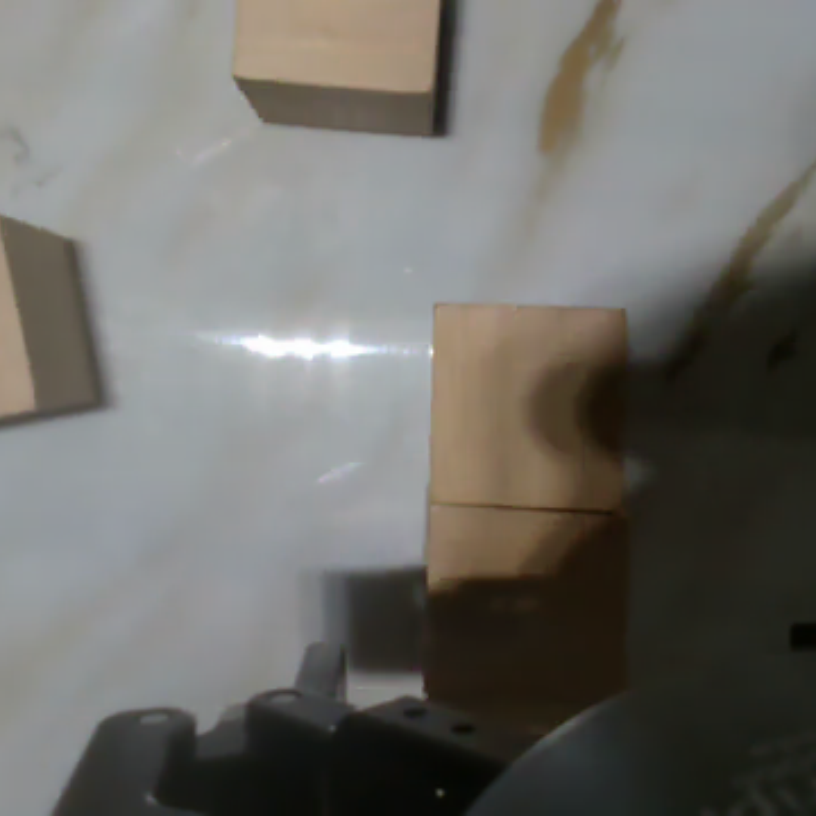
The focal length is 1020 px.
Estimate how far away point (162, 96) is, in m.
0.302
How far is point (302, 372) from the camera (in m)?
0.303
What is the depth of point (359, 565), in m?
0.304
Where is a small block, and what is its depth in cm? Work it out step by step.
Location: (527, 359)
Endpoints: (525, 506), (531, 307)
Apparent size = √((531 - 525)² + (506 - 307)²) = 199 px
Real size ≈ 4.9 cm
Distance = focal length × real size / apparent size = 1020 × 4.9 / 199 = 25.1 cm
